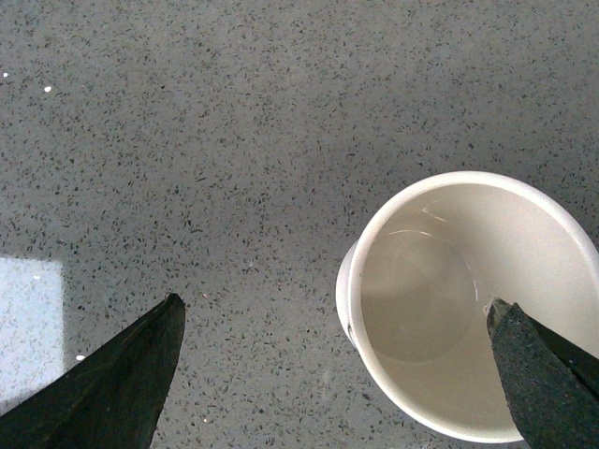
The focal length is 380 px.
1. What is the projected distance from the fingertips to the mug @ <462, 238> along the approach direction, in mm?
About 96 mm
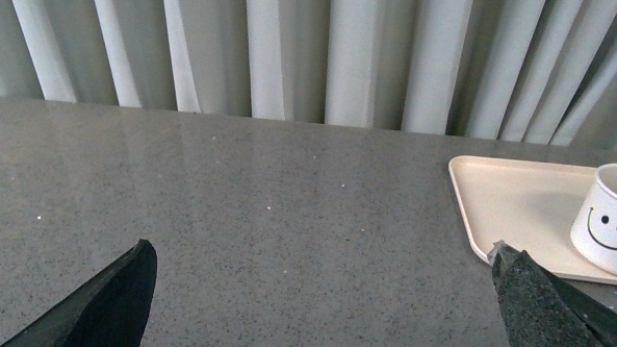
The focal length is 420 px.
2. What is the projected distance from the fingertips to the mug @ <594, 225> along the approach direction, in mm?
About 252 mm
